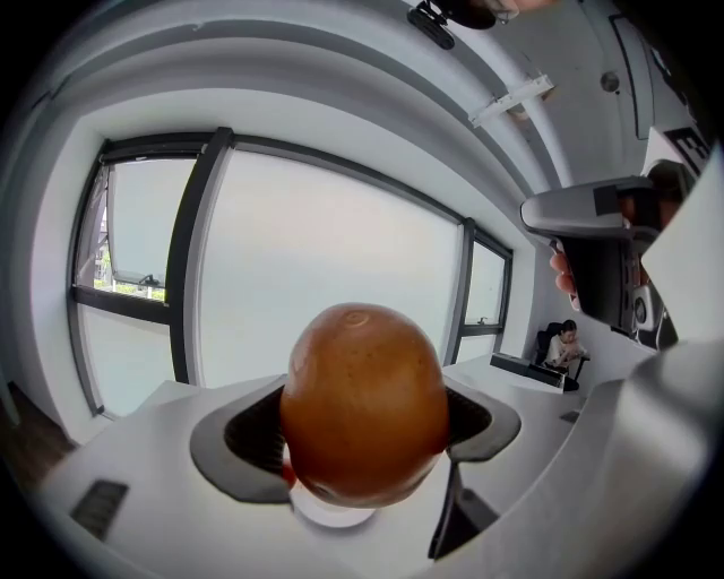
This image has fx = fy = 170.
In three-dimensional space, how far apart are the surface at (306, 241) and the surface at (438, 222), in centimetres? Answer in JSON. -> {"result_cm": 92}
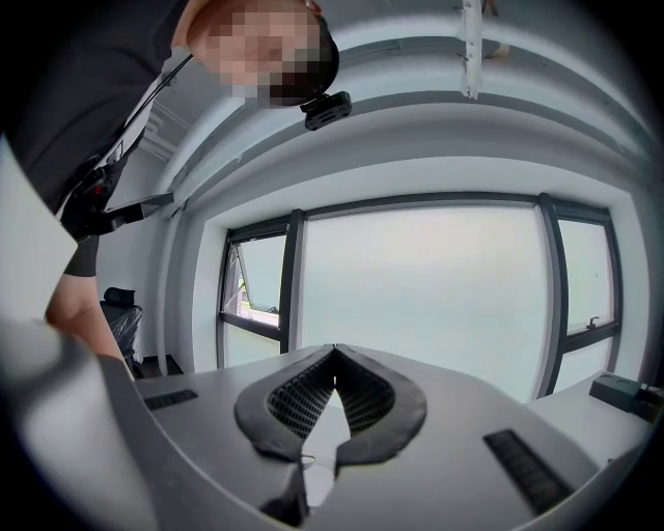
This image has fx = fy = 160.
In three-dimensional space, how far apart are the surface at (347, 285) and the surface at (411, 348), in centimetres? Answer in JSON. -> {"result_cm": 51}
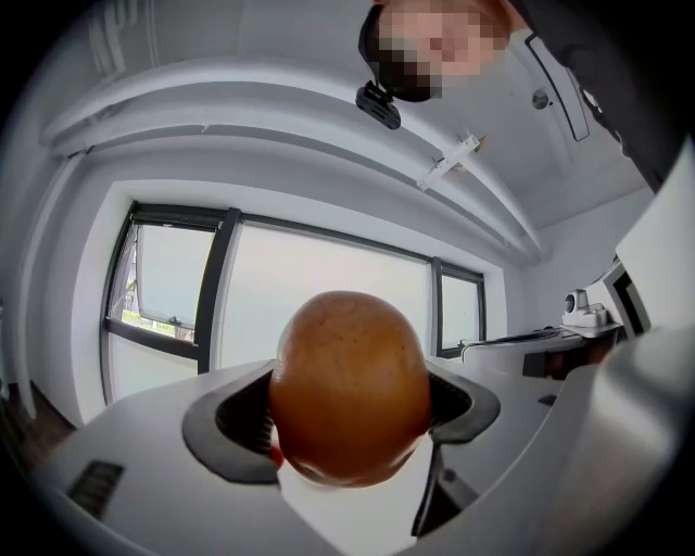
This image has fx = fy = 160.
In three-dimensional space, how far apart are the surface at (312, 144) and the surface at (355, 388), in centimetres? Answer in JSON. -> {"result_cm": 99}
